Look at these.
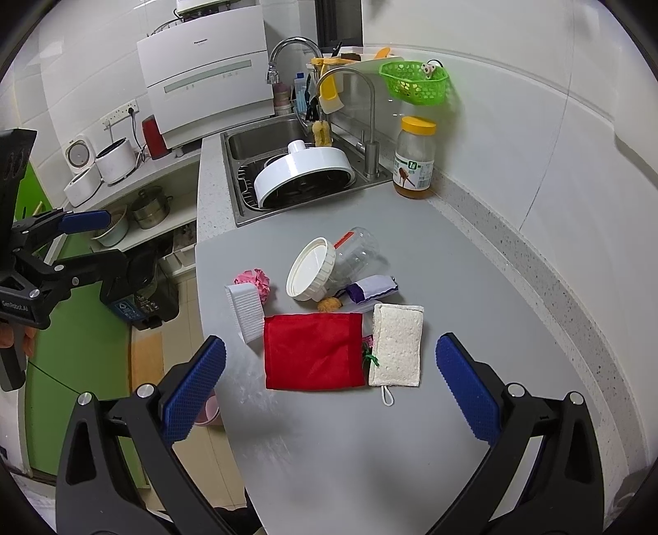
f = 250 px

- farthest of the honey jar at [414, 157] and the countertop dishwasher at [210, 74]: The countertop dishwasher
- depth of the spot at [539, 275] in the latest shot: 33.4 cm
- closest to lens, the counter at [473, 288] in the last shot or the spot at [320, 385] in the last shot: The spot at [320, 385] in the last shot
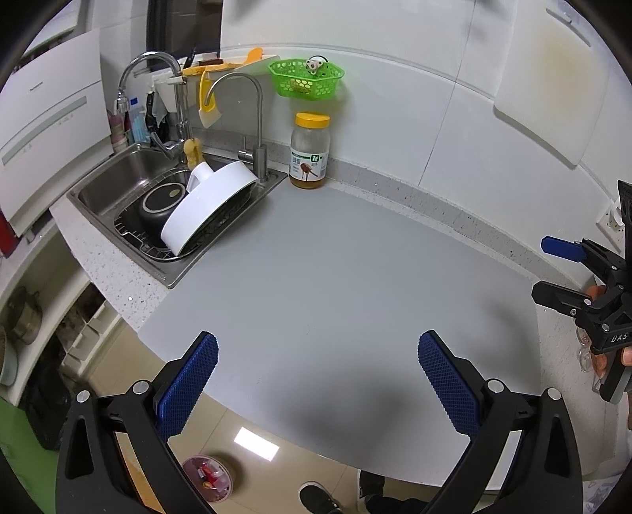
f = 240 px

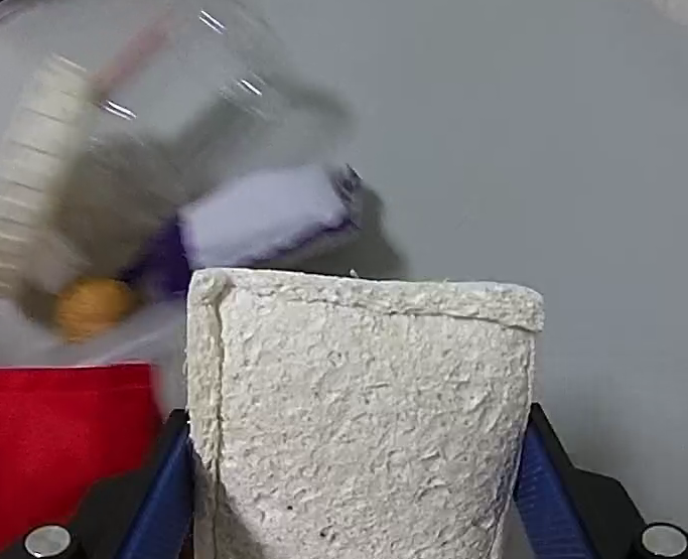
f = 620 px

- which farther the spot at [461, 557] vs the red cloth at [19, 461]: The red cloth at [19, 461]
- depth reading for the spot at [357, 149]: 25.3 cm
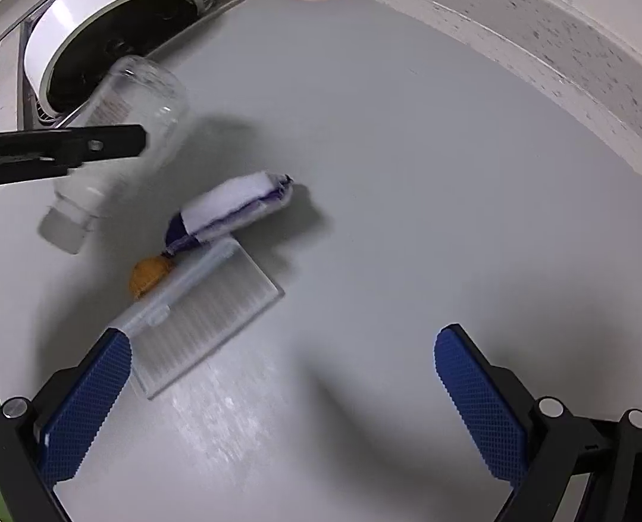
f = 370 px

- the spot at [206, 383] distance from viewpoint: 19.3 cm
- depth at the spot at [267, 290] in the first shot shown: 36.8 cm
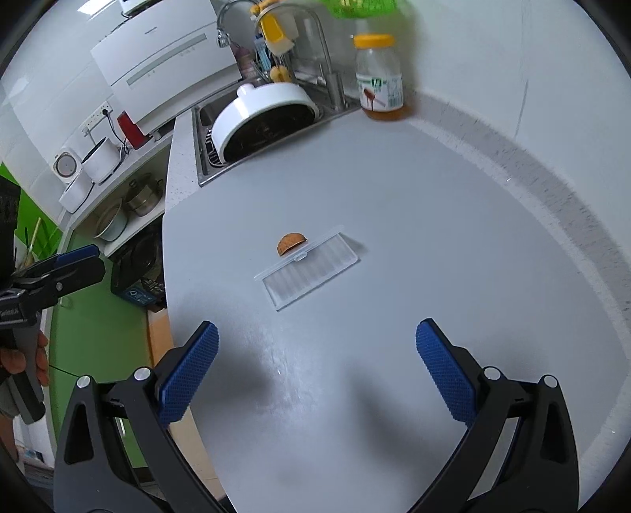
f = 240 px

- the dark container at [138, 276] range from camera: 105.5 cm
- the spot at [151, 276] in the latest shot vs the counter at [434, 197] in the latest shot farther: The spot at [151, 276] in the latest shot
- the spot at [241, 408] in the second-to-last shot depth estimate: 18.6 cm
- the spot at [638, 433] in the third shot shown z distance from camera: 18.7 cm
